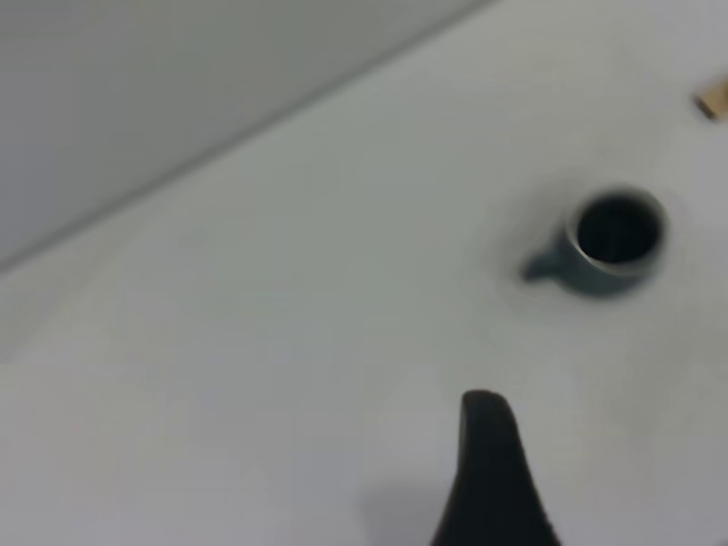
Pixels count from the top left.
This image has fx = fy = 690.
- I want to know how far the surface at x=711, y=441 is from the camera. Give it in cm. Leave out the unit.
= 60.7
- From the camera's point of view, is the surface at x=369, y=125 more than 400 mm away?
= yes
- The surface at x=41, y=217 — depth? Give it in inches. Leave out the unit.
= 27.6
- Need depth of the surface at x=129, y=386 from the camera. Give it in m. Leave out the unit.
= 0.695
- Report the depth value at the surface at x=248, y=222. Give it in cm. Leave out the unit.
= 72.3
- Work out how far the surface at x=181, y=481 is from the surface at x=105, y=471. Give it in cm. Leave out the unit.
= 7.8
